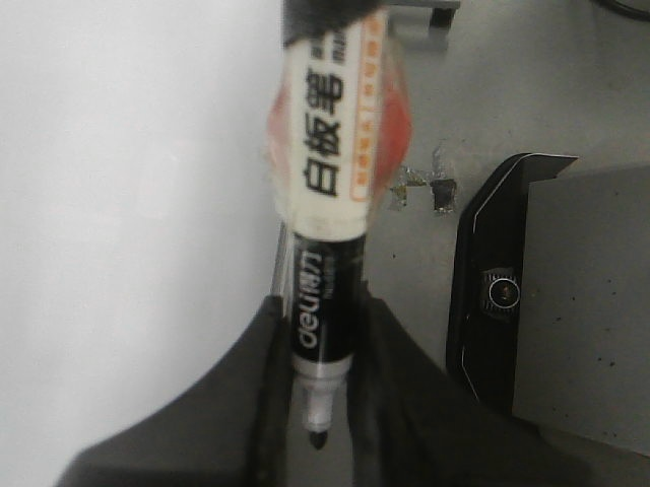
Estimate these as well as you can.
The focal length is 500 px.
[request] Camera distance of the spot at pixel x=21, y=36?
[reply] Around 24.7 centimeters.
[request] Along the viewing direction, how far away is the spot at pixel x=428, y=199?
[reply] The spot at pixel x=428, y=199 sits about 106.1 centimeters away.
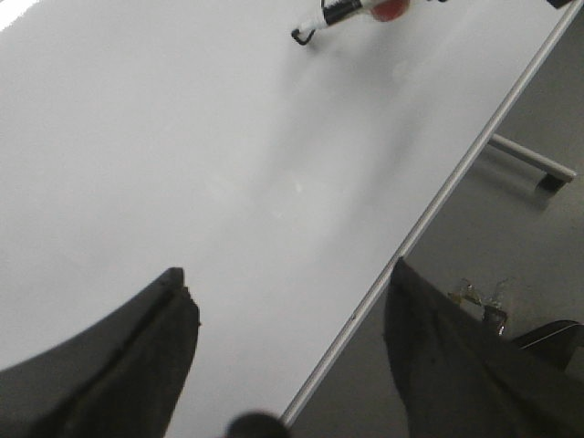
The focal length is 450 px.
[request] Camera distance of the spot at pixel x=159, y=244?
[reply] Around 31.2 centimeters.
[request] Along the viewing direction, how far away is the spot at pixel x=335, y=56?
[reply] The spot at pixel x=335, y=56 sits about 36.2 centimeters away.
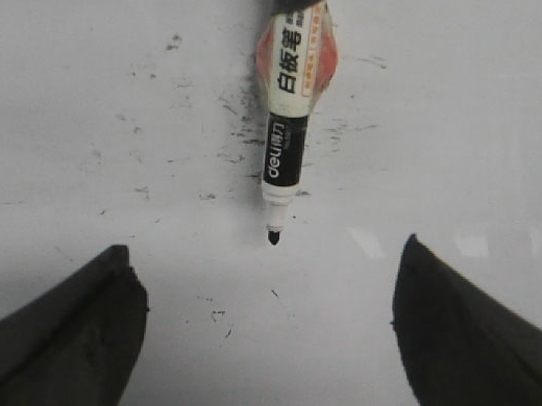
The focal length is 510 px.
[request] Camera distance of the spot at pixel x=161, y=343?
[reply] Around 26.3 centimeters.
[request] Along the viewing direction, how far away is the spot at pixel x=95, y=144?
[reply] The spot at pixel x=95, y=144 sits about 20.9 centimeters away.
